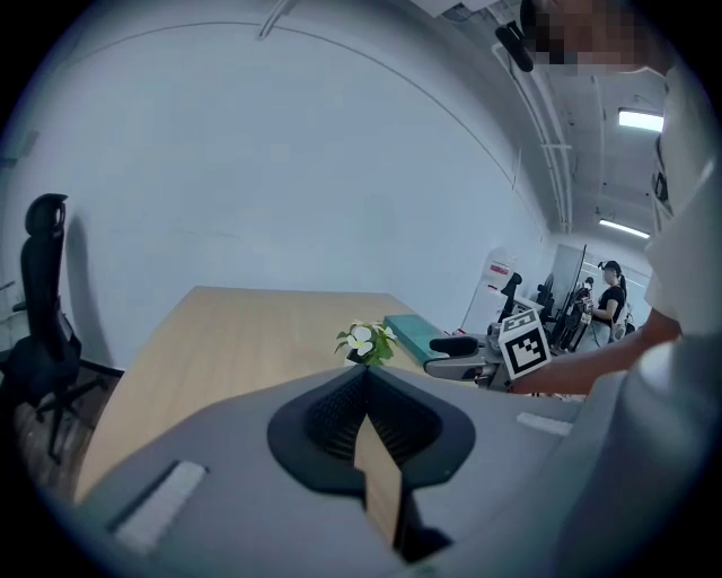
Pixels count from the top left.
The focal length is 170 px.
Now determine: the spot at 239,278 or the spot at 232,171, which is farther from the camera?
the spot at 239,278
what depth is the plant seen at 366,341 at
about 321 mm
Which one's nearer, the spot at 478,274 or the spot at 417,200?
the spot at 417,200
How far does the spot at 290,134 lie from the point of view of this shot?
about 549 mm
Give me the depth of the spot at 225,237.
about 588 mm
